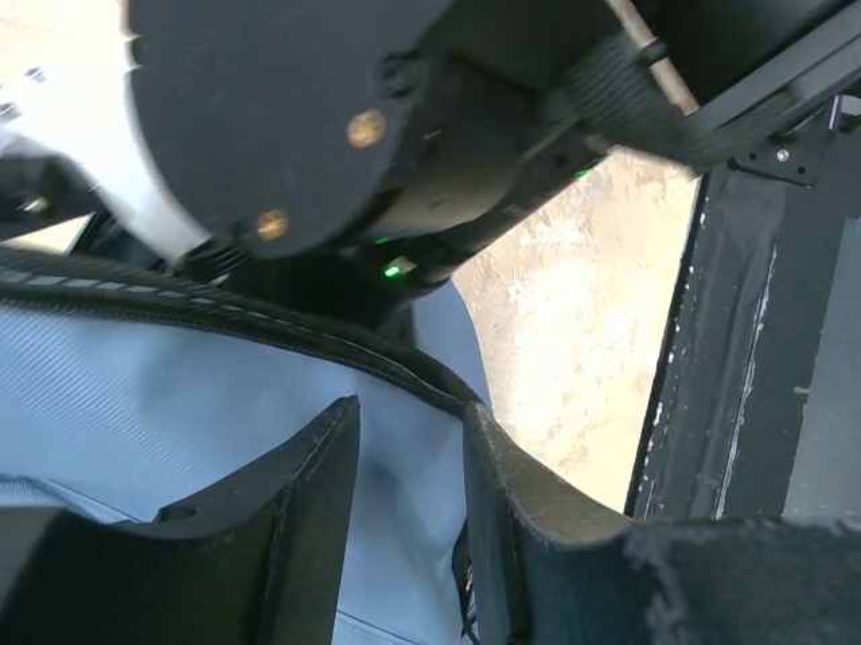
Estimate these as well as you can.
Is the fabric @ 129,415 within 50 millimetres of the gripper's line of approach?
No

